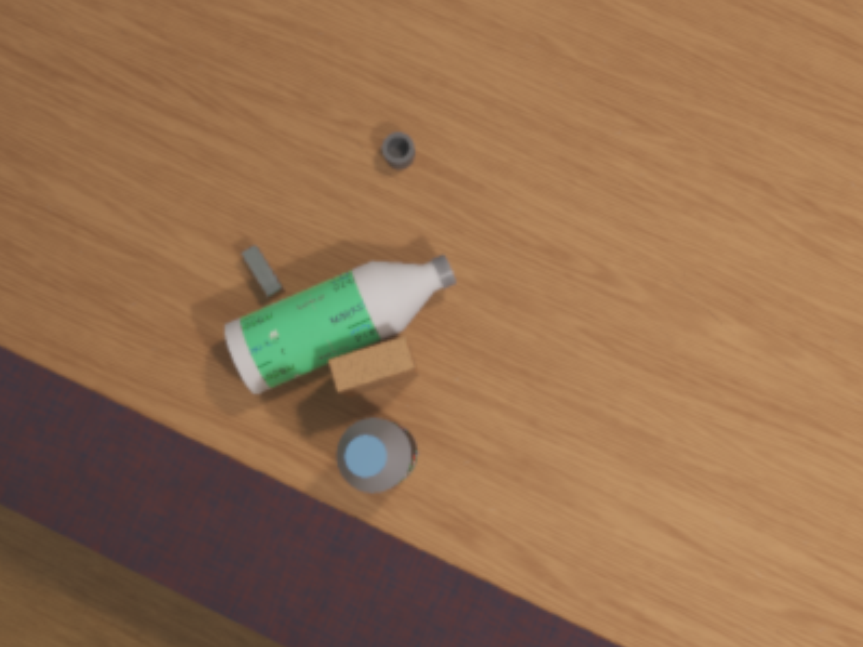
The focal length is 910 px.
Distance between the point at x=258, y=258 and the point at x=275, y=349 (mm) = 106
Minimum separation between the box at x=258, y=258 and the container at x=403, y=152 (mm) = 147
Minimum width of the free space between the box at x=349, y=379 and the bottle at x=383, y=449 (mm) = 31
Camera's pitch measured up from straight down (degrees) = 8
